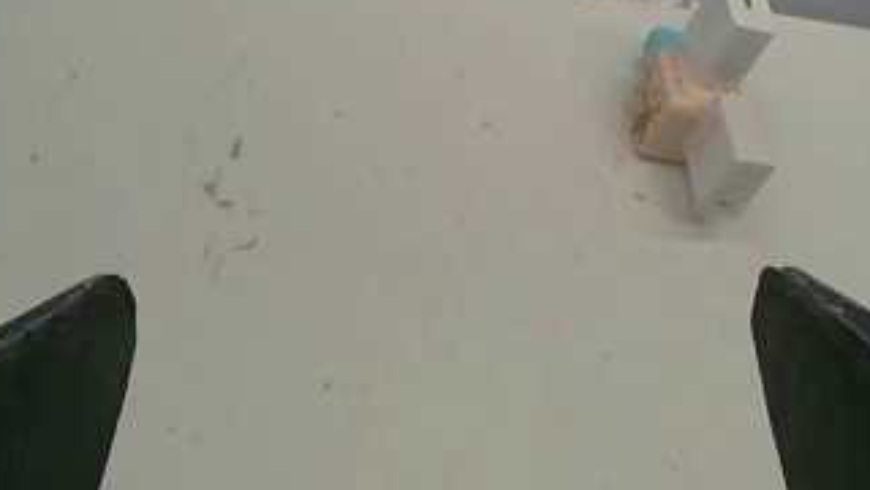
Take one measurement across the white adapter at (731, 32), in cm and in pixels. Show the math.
True span ≈ 5.0 cm
Opposite edges: (697, 11), (761, 51)
Span in the image = √((761 − 697)² + (51 − 11)²) = 75 px
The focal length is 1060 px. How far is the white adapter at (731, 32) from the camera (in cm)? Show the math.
Depth = focal length × true span / span in the image = 1060 × 5.0 / 75 = 70.7 cm
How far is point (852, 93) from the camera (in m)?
0.832
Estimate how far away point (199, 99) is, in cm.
62.3
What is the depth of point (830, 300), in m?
0.129
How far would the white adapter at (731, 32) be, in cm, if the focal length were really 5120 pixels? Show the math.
Depth = focal length × true span / span in the image = 5120 × 5.0 / 75 = 341.3 cm
